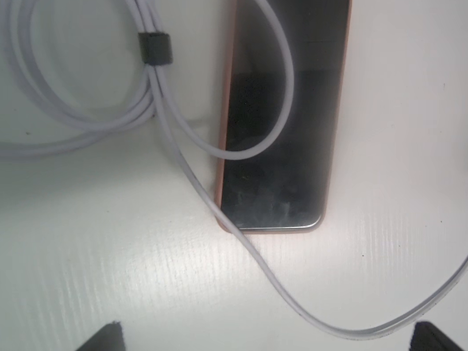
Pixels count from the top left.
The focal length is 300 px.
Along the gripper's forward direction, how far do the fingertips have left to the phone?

94 mm or so.

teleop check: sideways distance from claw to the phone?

3 mm to the right.

